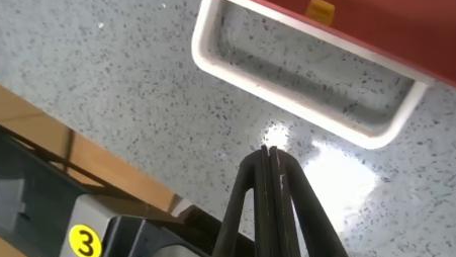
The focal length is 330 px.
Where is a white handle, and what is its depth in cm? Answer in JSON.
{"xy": [288, 99], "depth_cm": 21.4}
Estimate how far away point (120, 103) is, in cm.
30.4
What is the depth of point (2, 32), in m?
0.327
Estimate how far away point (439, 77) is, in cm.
15.1
